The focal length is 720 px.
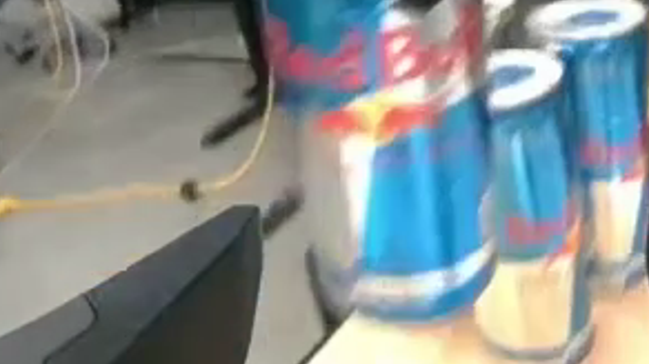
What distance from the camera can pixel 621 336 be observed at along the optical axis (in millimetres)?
321

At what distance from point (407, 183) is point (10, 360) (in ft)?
0.376

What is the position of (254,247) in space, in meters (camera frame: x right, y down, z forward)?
(-0.009, 0.009, 0.102)

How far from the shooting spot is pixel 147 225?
94.53 inches

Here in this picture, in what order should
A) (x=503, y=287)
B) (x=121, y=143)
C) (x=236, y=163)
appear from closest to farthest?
(x=503, y=287) → (x=236, y=163) → (x=121, y=143)

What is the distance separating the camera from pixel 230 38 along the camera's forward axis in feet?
12.969

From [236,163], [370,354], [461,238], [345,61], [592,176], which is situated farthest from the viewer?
[236,163]

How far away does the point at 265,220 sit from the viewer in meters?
2.236

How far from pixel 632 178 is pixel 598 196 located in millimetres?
17

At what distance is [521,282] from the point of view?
0.946 feet

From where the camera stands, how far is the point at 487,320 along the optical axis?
31.5 centimetres

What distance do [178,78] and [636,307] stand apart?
11.211 ft

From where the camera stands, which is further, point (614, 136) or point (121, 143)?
point (121, 143)

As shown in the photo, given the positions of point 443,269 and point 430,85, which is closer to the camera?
point 430,85

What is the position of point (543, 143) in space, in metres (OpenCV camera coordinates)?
(0.080, -0.014, 0.257)

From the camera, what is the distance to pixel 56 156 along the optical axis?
10.138 ft

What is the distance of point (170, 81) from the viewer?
11.784 feet

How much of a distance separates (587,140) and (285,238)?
72.07 inches

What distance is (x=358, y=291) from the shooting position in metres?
0.188

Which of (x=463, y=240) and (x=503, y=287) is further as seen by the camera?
(x=503, y=287)

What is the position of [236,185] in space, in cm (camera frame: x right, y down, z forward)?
(-29.2, 0.7, 249.4)

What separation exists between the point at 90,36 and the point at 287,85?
4.430 meters

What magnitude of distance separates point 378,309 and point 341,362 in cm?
17.1
